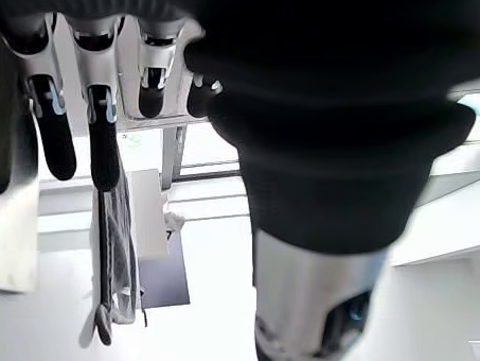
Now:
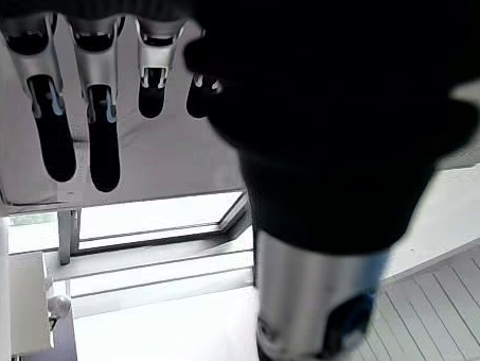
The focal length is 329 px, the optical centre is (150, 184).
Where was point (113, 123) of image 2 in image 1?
on the gripper
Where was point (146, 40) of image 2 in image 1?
on the gripper
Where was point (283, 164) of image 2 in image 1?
on the gripper
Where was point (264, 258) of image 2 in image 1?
on the gripper
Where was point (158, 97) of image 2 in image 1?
on the gripper
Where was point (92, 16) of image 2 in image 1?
on the gripper
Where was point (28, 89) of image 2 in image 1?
on the gripper
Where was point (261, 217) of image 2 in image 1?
on the gripper
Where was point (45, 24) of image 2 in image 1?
on the gripper
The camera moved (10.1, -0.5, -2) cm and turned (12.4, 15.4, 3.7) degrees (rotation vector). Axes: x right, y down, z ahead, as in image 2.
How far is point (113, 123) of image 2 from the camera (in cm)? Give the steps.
In image 1: it moves with the camera, so can't triangulate
Depth by eye ≈ 15.5 cm
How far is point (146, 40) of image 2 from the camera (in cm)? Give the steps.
In image 1: it moves with the camera, so can't triangulate
Depth by eye ≈ 14.0 cm
